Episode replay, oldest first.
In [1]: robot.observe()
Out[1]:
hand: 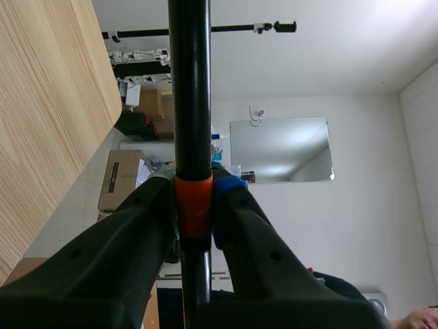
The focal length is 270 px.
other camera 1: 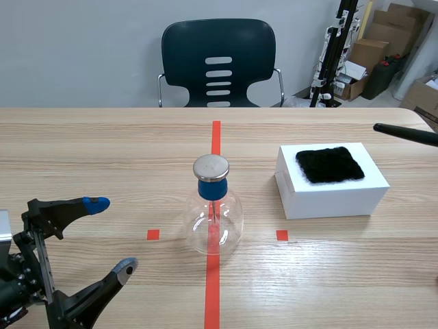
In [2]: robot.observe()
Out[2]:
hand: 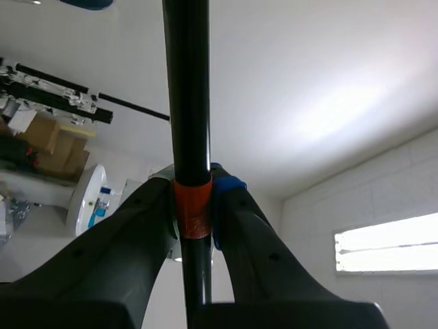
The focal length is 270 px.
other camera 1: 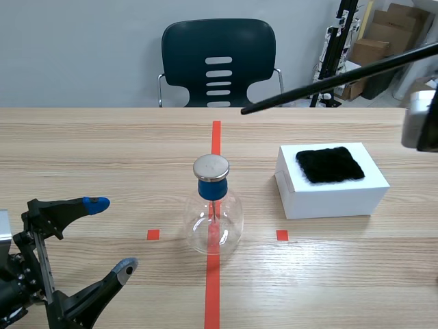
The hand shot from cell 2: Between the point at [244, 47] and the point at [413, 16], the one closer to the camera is the point at [413, 16].
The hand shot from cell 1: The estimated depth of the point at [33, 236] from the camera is 33 cm.
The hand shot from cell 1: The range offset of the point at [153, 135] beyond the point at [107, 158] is 40 cm.
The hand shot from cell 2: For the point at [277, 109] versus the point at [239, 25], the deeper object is the point at [277, 109].
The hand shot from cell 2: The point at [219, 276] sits 245 cm from the camera.
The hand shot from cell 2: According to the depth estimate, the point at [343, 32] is 112 cm from the camera.
